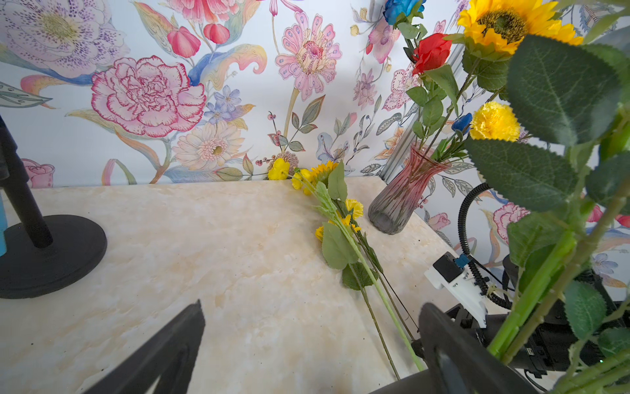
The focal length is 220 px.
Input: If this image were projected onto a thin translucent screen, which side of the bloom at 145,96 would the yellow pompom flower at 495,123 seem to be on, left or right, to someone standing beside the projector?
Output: right
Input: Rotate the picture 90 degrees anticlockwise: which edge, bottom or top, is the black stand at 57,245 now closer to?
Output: bottom
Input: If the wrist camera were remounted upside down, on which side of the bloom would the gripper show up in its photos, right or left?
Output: left
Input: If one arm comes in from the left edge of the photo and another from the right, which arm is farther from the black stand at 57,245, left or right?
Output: right
